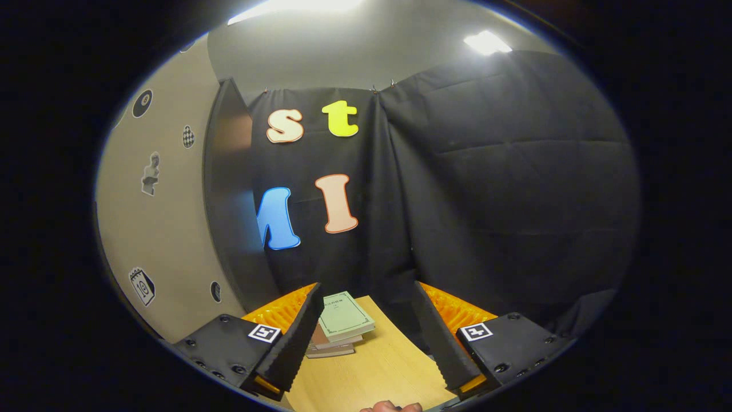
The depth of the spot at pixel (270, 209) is 73 centimeters.
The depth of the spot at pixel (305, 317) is 9 centimeters.
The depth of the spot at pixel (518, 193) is 44 centimeters.
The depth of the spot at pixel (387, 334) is 53 centimeters.
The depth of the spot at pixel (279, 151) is 77 centimeters.
